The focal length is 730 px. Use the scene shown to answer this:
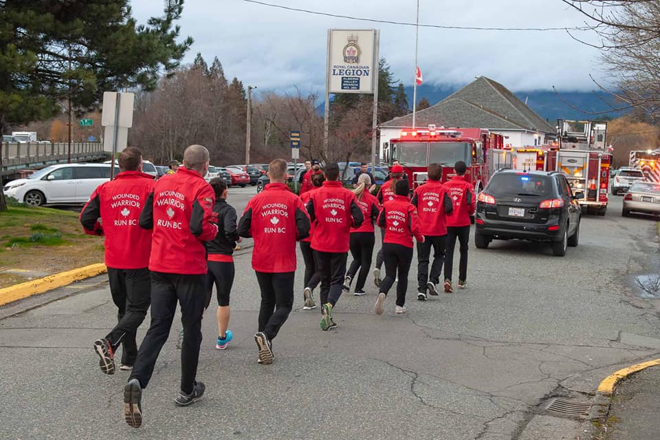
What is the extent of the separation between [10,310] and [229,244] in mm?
3837

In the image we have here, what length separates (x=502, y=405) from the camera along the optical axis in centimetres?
566

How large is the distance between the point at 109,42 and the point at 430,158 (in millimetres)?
9840

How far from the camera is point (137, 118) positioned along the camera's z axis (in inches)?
3022

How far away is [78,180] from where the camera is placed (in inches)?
1030

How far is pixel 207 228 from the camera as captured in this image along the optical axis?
5016 mm

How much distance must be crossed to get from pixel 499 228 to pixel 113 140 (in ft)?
26.7

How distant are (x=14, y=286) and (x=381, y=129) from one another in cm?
6483

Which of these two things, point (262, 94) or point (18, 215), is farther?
point (262, 94)

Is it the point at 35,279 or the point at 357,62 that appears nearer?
the point at 35,279

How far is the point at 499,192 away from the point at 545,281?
3.90 metres

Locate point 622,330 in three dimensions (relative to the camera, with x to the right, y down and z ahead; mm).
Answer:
(3504, 1318, 8688)

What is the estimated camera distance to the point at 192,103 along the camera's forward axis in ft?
245

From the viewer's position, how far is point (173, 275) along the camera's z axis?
16.9 ft

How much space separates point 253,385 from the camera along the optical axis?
19.4 feet

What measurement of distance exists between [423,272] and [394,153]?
1272 cm

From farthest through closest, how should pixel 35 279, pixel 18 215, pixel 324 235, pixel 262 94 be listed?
1. pixel 262 94
2. pixel 18 215
3. pixel 35 279
4. pixel 324 235

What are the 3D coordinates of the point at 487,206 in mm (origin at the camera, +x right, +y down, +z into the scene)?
(3393, -297, 15664)

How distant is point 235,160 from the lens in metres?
79.8

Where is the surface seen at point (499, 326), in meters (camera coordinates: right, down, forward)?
(2.00, 1.26, 8.58)

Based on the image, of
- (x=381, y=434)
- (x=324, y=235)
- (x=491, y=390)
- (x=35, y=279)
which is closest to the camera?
(x=381, y=434)

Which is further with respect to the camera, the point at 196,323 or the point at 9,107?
the point at 9,107

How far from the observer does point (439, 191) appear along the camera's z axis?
10.2 m
